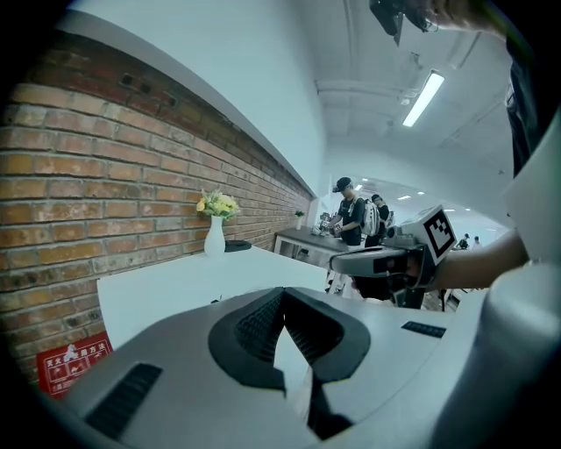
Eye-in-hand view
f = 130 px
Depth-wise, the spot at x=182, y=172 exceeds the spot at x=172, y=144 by 3 in.
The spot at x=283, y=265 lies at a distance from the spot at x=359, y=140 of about 133 in.
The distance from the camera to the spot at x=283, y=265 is 27 in.
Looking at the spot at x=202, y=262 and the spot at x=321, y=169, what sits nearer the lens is the spot at x=202, y=262.
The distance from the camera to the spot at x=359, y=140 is 100 in.
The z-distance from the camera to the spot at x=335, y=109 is 75 in.
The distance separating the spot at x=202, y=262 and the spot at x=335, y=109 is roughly 118 in.
